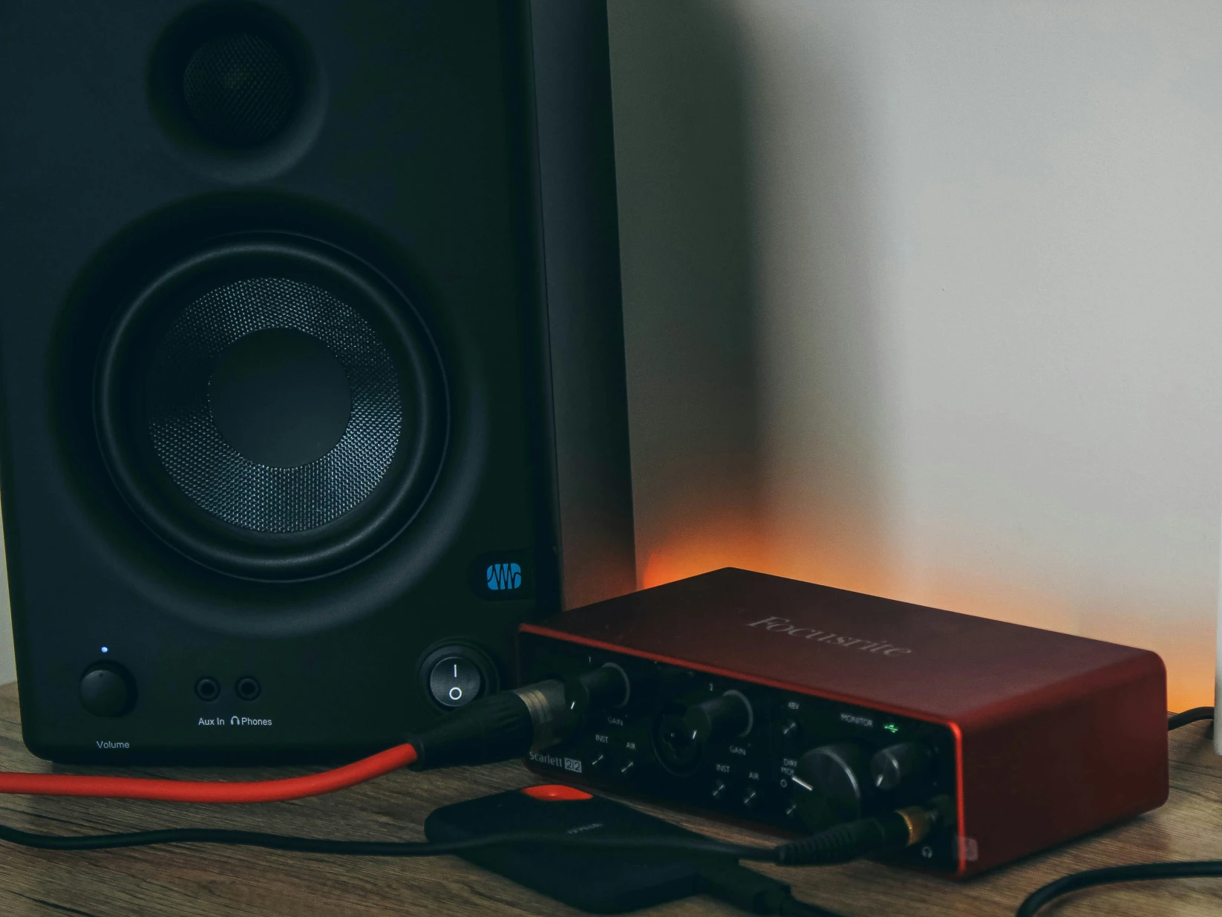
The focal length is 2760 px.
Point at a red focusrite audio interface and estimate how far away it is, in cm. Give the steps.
Location: (854, 716)
Edge pixels: (524, 674), (1168, 752)
Size in pixels = √((1168 - 524)² + (752 - 674)²) = 649 px
Actual size ≈ 18.6 cm
Distance from the camera = focal length × actual size / size in pixels = 2760 × 18.6 / 649 = 79.1 cm
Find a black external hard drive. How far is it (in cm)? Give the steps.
Location: (571, 864)
Edge pixels: (435, 811), (700, 881)
Size in pixels = √((700 - 435)² + (881 - 811)²) = 274 px
Actual size ≈ 7.6 cm
Distance from the camera = focal length × actual size / size in pixels = 2760 × 7.6 / 274 = 76.6 cm
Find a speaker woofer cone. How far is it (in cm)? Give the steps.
Location: (271, 407)
Edge pixels: (117, 320), (425, 494)
Size in pixels = √((425 - 117)² + (494 - 320)²) = 354 px
Actual size ≈ 11.0 cm
Distance from the camera = focal length × actual size / size in pixels = 2760 × 11.0 / 354 = 85.8 cm
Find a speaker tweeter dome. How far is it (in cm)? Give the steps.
Location: (240, 87)
Edge pixels: (196, 44), (280, 130)
Size in pixels = √((280 - 196)² + (130 - 44)²) = 120 px
Actual size ≈ 3.6 cm
Distance from the camera = focal length × actual size / size in pixels = 2760 × 3.6 / 120 = 82.8 cm
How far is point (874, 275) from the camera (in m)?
0.959
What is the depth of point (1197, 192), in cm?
87.0
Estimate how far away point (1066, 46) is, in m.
0.888
